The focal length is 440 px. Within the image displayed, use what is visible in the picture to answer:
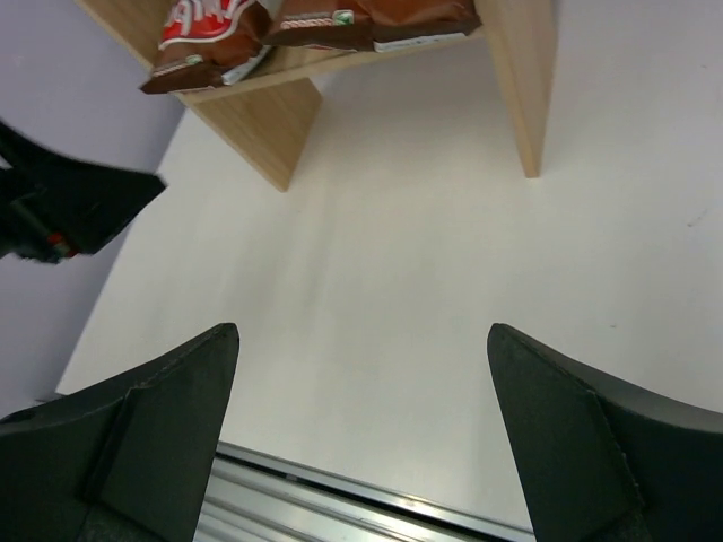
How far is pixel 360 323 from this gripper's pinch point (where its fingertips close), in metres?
0.394

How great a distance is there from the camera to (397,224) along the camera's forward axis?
0.580 metres

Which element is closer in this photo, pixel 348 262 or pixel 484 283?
pixel 484 283

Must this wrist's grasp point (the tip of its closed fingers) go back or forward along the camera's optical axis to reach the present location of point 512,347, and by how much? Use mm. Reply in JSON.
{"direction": "back", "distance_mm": 24}

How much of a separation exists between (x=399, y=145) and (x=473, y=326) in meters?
0.302

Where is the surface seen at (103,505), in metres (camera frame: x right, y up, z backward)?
(-0.045, -0.039, -0.074)

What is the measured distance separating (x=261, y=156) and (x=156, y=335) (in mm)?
336

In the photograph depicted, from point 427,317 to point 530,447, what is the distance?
1.287 ft

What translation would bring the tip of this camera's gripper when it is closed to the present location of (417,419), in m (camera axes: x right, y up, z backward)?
(0.055, -0.130, -0.310)

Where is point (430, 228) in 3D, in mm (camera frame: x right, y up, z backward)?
(81, 59, -551)

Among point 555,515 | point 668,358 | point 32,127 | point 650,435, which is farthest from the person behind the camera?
point 32,127

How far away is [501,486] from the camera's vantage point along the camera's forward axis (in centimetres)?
39.8

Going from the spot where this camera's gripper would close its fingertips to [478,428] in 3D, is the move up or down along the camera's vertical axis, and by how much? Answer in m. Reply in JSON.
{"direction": "down", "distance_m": 0.129}

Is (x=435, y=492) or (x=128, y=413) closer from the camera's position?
(x=128, y=413)

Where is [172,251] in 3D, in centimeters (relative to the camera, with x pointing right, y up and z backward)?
(-34.8, 4.4, -79.1)

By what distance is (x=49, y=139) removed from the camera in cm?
80.3

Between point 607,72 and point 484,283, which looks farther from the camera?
point 607,72

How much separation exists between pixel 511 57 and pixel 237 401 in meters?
0.501

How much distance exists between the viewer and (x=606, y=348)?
405 millimetres

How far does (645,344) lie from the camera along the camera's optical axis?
0.392 meters

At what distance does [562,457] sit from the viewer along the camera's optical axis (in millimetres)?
94

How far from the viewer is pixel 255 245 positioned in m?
0.691

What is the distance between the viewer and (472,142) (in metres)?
0.578

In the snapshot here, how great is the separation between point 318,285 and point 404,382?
0.621ft

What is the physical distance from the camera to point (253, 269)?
671 millimetres

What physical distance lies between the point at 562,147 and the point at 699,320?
0.784 feet

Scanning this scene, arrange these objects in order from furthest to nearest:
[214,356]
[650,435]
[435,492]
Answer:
[435,492], [214,356], [650,435]
